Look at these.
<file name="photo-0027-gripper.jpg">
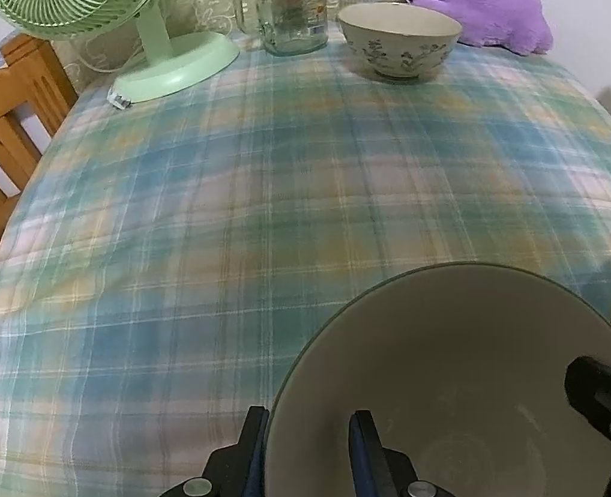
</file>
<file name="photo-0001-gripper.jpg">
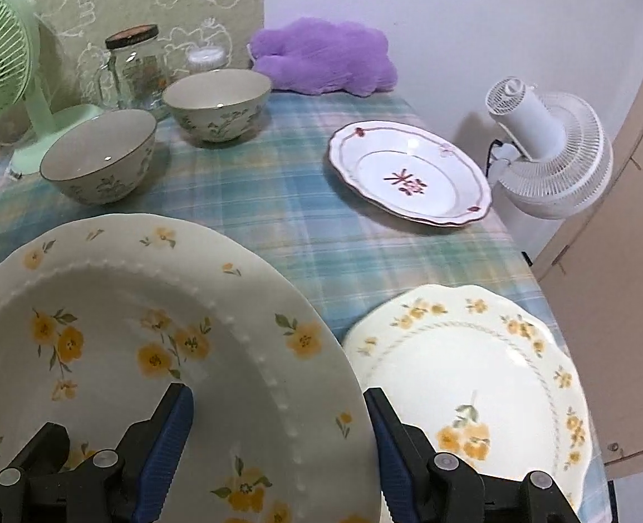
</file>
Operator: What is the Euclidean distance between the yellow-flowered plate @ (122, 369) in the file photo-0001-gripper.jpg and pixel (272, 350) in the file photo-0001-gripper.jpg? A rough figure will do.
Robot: 3 inches
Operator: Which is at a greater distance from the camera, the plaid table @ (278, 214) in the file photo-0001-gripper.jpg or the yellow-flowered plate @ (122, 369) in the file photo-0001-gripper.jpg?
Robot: The plaid table
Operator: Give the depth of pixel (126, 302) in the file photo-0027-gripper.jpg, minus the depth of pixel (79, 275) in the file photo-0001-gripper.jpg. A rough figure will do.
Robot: 4 inches
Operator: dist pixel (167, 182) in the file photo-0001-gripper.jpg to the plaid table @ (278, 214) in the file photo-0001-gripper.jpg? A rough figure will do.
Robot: 5 inches
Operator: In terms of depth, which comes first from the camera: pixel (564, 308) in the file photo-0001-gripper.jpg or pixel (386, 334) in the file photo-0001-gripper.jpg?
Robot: Pixel (386, 334) in the file photo-0001-gripper.jpg
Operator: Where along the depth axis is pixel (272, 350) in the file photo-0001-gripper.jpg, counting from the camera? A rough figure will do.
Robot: 4 inches
